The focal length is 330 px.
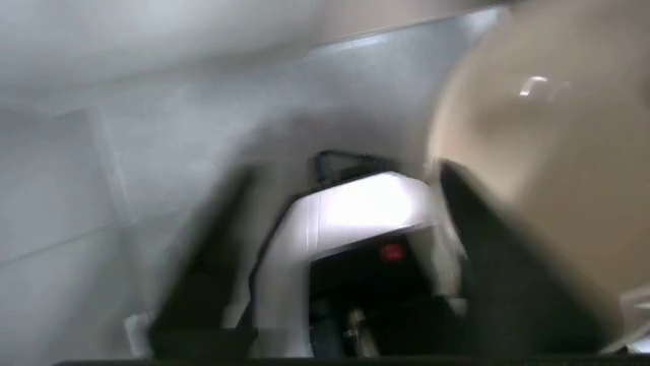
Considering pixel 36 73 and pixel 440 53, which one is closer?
pixel 36 73

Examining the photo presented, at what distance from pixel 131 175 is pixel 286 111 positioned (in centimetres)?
34.1

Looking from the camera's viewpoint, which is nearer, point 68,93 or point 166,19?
point 166,19

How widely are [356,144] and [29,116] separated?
55.9 centimetres

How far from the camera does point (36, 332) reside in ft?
1.368

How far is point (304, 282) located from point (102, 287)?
1.160ft

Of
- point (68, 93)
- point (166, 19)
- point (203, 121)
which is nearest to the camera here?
point (166, 19)

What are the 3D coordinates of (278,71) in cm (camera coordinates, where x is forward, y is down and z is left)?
(68.0, -23.4, 9.1)

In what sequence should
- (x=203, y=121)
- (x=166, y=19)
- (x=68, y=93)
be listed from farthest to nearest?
(x=203, y=121) > (x=68, y=93) > (x=166, y=19)

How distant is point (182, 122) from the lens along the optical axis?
2.193 feet

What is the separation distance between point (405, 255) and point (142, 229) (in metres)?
0.529

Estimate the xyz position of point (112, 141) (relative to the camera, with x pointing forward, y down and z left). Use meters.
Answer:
(0.655, -0.087, 0.420)

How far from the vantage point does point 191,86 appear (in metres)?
0.665

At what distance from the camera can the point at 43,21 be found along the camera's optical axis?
0.919ft

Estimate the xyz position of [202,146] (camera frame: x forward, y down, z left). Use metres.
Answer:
(0.678, -0.079, 0.247)

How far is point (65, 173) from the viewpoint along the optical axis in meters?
0.533

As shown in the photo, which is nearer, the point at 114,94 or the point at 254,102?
the point at 114,94

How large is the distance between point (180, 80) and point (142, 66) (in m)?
0.106

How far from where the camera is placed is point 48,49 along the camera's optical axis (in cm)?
32.8

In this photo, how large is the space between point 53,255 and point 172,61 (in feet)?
1.076

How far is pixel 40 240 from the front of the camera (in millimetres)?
456

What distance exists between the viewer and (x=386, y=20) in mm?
565

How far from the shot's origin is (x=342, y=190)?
0.471m
